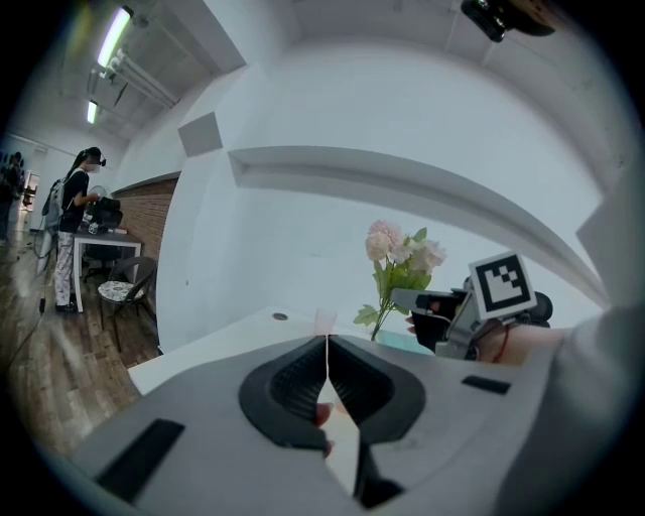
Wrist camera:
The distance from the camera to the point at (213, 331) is 77.8 centimetres.
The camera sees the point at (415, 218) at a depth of 60.5 centimetres.
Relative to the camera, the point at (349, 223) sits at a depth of 66.0 centimetres.
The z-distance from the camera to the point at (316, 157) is 61.9 centimetres.
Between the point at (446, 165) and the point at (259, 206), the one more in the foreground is the point at (446, 165).
